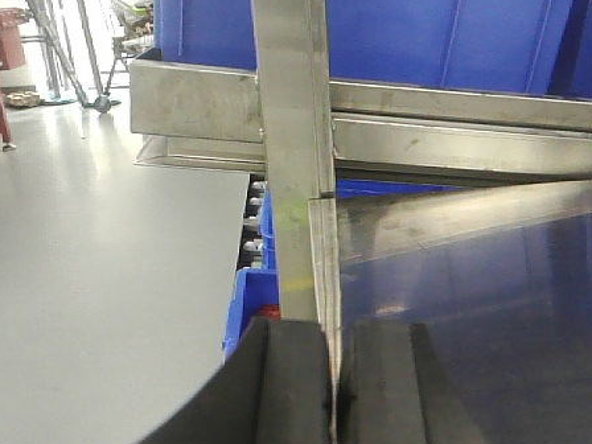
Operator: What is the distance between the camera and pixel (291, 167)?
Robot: about 589 millimeters
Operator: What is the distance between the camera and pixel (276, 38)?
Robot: about 547 millimeters
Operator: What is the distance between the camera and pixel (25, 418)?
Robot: about 1369 millimeters
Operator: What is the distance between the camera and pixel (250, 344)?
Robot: about 106 millimeters
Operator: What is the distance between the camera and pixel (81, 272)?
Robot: about 1984 millimeters
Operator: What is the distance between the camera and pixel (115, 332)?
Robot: about 1659 millimeters
